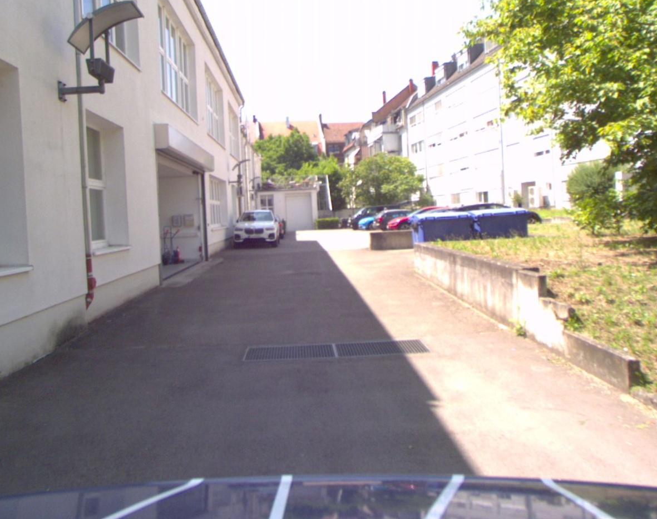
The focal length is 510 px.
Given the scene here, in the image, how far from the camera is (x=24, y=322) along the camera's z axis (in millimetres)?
5476

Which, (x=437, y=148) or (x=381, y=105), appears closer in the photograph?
(x=437, y=148)

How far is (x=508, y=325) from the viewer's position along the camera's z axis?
6542mm

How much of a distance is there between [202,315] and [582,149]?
726cm

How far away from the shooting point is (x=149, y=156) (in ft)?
35.7

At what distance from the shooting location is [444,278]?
9.25 meters

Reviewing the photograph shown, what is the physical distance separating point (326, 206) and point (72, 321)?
46.2 metres

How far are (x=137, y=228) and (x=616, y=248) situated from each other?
869 centimetres

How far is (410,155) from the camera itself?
58.6 meters

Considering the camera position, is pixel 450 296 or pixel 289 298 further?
pixel 289 298

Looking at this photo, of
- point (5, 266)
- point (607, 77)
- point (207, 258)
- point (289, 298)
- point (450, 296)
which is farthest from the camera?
point (207, 258)

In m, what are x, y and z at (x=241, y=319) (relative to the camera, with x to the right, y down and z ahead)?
(-1.45, 0.98, 8.35)

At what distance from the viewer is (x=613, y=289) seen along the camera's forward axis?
583cm

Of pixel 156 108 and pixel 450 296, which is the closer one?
pixel 450 296

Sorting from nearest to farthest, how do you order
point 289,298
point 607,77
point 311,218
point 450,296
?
point 607,77
point 450,296
point 289,298
point 311,218

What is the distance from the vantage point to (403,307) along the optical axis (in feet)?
28.0

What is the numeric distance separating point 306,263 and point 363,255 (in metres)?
2.39

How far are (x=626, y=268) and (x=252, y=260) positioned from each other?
1279cm

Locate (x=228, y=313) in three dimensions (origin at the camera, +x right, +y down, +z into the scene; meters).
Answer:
(-1.77, 0.93, 8.78)

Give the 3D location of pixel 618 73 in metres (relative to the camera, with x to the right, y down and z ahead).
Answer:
(3.95, -2.57, 7.12)

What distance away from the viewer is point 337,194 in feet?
190

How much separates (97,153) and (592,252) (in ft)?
28.7

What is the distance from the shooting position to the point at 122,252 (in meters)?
9.33
